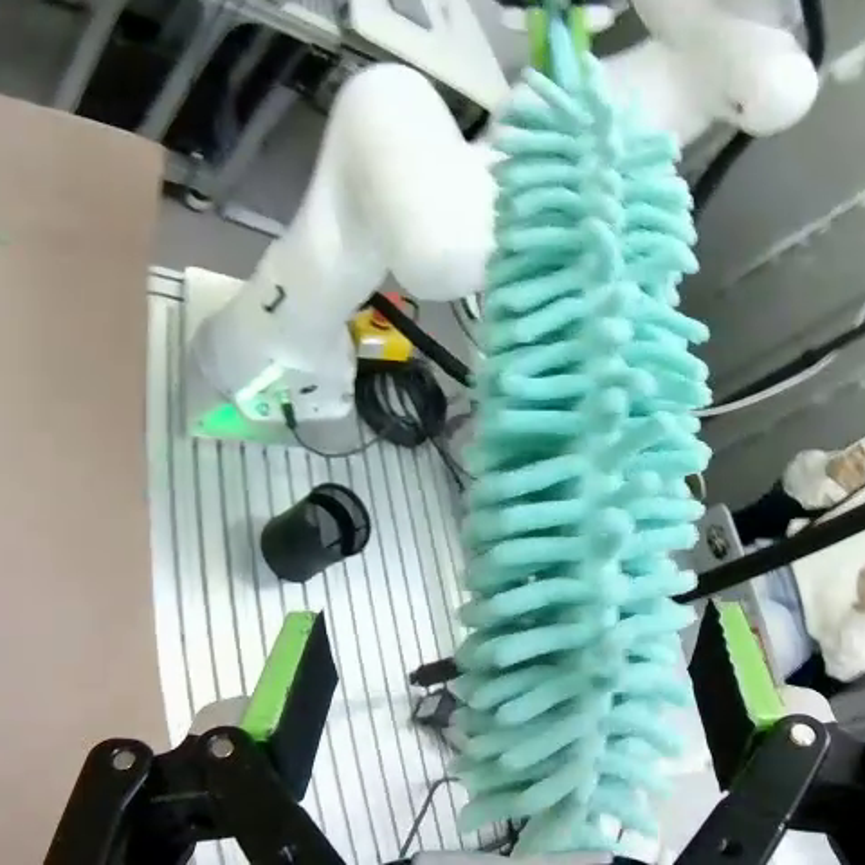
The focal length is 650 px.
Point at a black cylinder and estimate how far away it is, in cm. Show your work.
Location: (325, 527)
Edges: (265, 558), (363, 505)
Size in the image = √((363 − 265)² + (558 − 505)²) = 111 px
Physical size ≈ 10.2 cm
Depth = focal length × physical size / size in the image = 650 × 10.2 / 111 = 59.7 cm
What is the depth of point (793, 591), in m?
1.344
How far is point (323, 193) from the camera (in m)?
0.490
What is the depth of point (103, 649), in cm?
41.5
